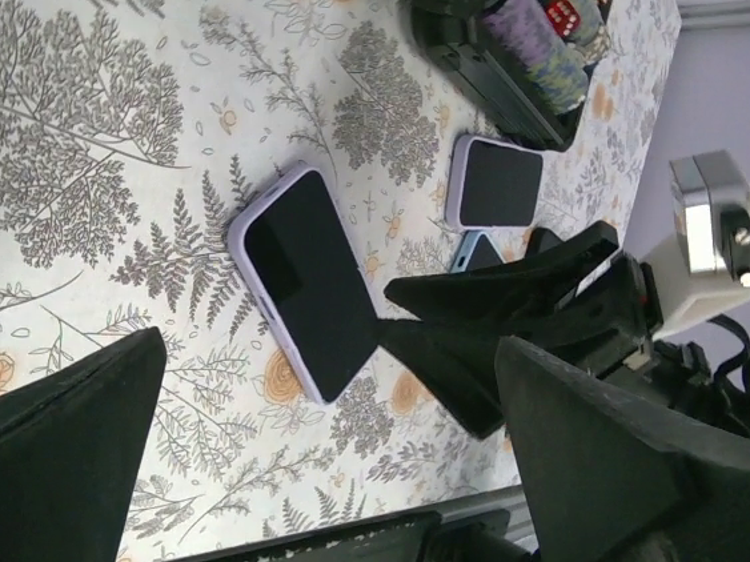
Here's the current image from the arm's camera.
Distance between end-effector fingertips and the phone at (289, 243)?
A: 18 centimetres B: 56 centimetres C: 32 centimetres
A
